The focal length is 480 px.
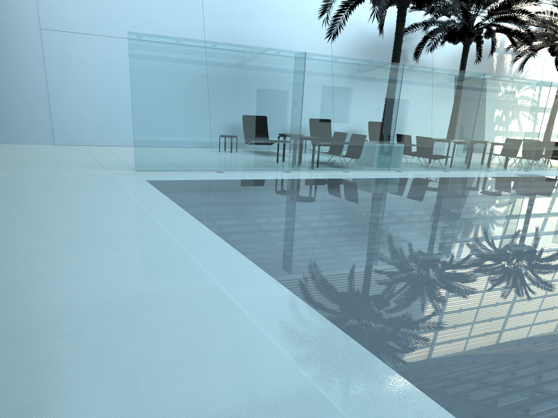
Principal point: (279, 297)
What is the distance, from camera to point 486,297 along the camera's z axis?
13.8 feet

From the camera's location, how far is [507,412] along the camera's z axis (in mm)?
2565

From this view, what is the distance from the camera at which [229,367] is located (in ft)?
9.05

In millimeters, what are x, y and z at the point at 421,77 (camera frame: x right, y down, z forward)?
(3718, -5740, 12395)

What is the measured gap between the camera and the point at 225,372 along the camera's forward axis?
8.90 ft

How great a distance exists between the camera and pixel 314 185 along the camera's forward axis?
10.0 m

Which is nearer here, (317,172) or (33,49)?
(317,172)

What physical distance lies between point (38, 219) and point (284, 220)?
10.3 ft

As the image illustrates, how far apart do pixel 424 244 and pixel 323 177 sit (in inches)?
229

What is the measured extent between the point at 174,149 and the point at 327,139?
3.88 m

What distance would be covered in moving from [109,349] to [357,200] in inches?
258

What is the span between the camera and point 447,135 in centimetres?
1344

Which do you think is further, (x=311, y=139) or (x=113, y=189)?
(x=311, y=139)

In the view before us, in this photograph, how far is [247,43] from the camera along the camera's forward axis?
54.6ft

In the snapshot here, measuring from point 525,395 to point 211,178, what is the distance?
847 cm

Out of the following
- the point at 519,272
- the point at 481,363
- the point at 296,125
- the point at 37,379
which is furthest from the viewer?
the point at 296,125

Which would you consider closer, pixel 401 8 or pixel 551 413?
pixel 551 413

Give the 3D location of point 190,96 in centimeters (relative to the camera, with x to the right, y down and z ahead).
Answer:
(-189, -429, 1012)

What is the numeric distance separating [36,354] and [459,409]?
2.42 m

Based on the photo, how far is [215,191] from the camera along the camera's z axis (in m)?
8.58

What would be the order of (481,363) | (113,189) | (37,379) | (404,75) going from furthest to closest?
(404,75) → (113,189) → (481,363) → (37,379)

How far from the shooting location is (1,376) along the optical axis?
8.34 ft

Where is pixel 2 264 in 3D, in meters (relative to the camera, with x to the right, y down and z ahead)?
(-2.45, -0.29, 4.21)
